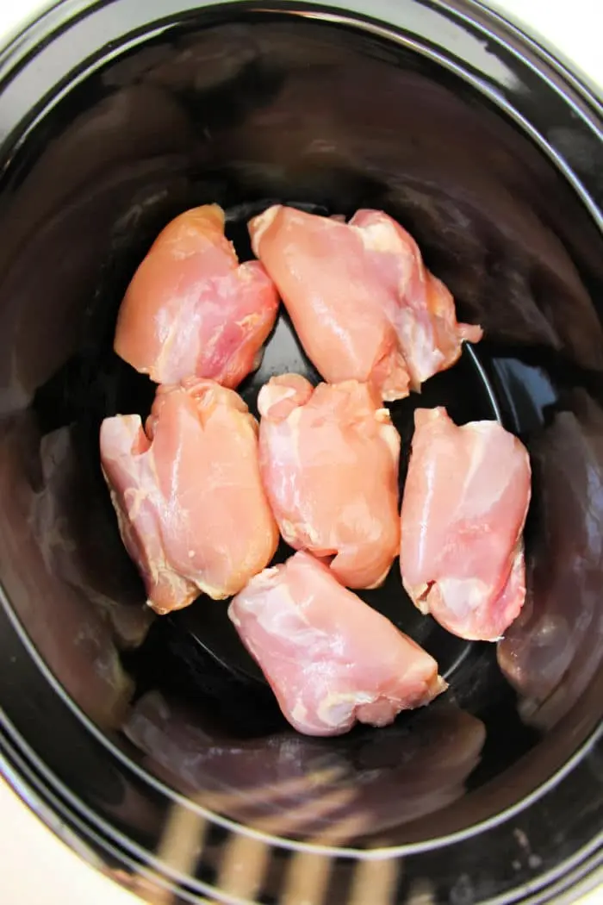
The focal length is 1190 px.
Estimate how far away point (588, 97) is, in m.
0.474
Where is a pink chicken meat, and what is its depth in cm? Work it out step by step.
Pixel: (189, 494)
Edge pixels: (172, 385), (207, 594)
Apparent span = √((207 - 172)² + (594 - 385)²) = 212 px
Real span ≈ 10.0 cm
Distance from the camera = focal length × real span / apparent span = 1190 × 10.0 / 212 = 56.1 cm
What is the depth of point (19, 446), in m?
0.517
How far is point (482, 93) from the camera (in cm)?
48.3
